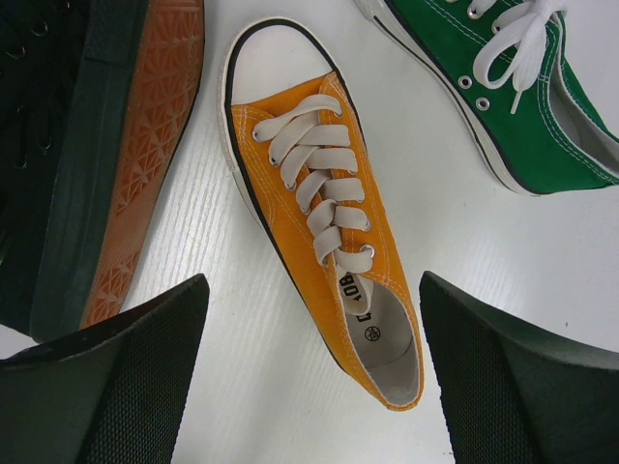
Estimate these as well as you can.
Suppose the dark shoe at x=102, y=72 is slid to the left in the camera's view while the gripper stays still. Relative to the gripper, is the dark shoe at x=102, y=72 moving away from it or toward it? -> away from it
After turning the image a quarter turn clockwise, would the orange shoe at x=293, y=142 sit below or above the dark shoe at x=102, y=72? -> below
